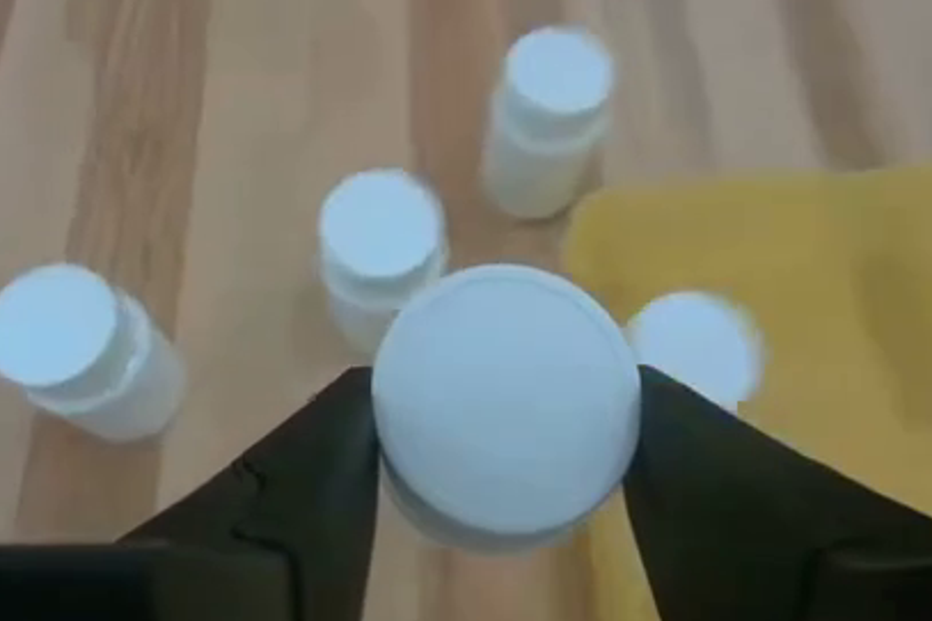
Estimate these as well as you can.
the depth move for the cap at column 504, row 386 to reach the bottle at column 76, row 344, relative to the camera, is farther
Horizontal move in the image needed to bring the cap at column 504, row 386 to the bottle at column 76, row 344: left.
